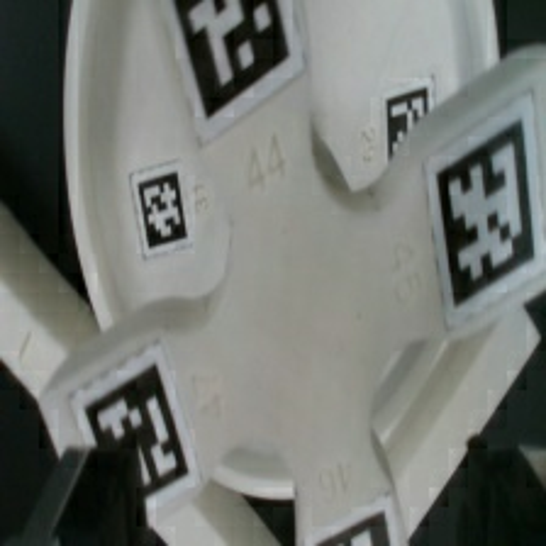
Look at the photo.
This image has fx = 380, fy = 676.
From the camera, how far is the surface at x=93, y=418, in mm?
The depth of the surface at x=93, y=418 is 96 mm.
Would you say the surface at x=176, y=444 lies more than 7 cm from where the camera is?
yes
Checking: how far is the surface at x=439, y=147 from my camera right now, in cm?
The surface at x=439, y=147 has a depth from the camera of 8.6 cm.
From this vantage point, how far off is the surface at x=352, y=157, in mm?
In camera coordinates, the surface at x=352, y=157 has a depth of 194 mm.
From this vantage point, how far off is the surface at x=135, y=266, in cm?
The surface at x=135, y=266 sits 20.0 cm from the camera.
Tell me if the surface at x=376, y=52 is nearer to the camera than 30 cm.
yes
